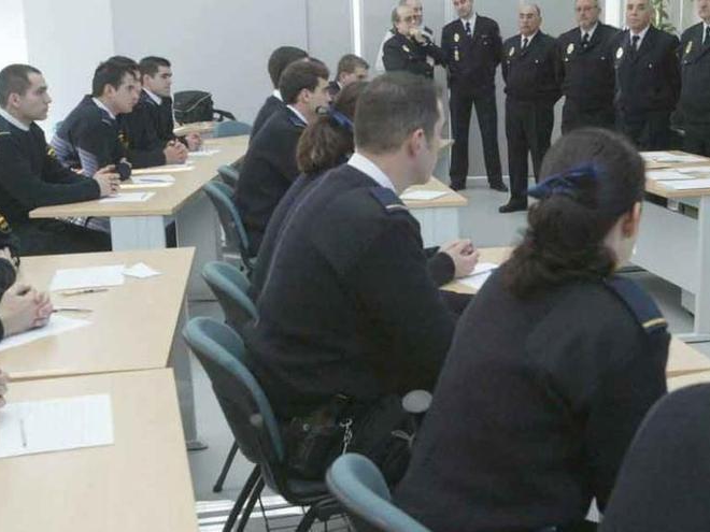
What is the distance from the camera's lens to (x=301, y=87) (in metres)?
4.71

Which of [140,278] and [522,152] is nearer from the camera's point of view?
[140,278]

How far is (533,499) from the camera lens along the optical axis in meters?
1.50

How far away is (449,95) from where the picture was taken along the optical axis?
9226mm

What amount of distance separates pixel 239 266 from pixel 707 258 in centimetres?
224

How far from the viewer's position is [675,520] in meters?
0.99

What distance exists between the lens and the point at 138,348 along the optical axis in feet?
7.69

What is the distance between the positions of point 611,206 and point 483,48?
753 centimetres

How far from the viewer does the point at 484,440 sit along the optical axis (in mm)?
1475

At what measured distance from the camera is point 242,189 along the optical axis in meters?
4.38

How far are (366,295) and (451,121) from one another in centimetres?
734

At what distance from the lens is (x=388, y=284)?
2.12 m

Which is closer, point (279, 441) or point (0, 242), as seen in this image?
point (279, 441)

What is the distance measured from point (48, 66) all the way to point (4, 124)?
4694 millimetres

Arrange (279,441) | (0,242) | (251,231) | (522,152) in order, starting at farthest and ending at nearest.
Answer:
(522,152) > (251,231) > (0,242) > (279,441)

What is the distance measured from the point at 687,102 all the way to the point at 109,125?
3732mm

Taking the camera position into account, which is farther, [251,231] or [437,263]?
[251,231]

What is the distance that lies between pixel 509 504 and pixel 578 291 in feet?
1.14

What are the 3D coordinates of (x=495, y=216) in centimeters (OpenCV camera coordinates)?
(115, -41, 787)

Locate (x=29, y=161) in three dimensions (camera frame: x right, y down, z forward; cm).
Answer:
(-154, -49, 464)

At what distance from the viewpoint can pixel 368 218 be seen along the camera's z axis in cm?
212

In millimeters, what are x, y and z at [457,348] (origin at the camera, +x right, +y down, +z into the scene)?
(165, 133, 1547)

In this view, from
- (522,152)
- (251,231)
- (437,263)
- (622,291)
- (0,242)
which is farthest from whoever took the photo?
(522,152)
